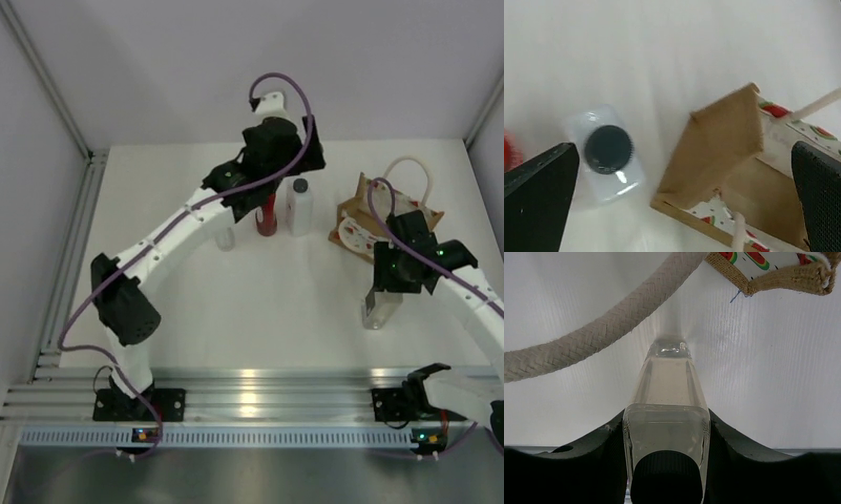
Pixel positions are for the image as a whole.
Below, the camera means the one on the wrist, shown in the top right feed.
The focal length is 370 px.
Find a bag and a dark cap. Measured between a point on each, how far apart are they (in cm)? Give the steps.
Bag: at (735, 161), depth ≈ 36.7 cm
Dark cap: at (608, 152), depth ≈ 27.0 cm
Gap across the image ≈ 11.0 cm
Depth gap = 36.7 - 27.0 = 9.7 cm
Distance = √(gap across the image² + depth gap²) = √(11.0² + 9.7²) = 14.7 cm
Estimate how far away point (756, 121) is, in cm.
36.4
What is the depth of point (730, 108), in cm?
40.8
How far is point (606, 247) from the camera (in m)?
0.42
